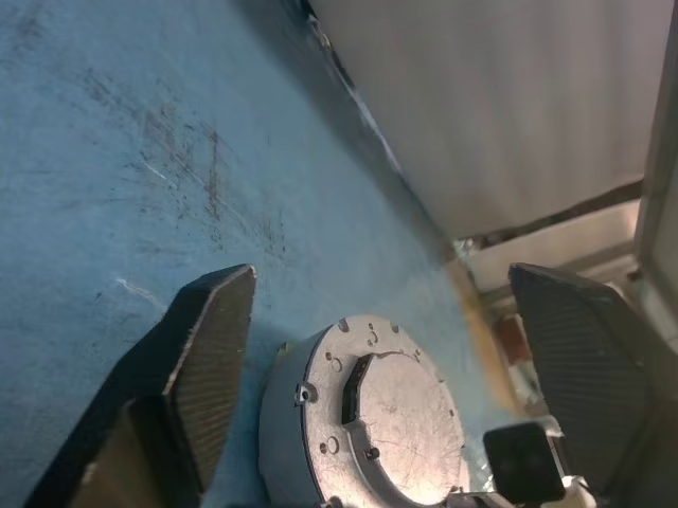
the surface at [160, 152] depth from viewpoint: 17.0 centimeters
point-to-point distance the surface at [40, 386]–the surface at [69, 296]: 2.5 centimeters
the surface at [322, 441] to the surface at [16, 193] dist: 11.6 centimeters
the surface at [69, 296] distance from viewpoint: 11.0 centimeters
the surface at [547, 373]–the surface at [217, 231] distance: 14.2 centimeters
depth of the surface at [217, 231]: 18.5 centimeters
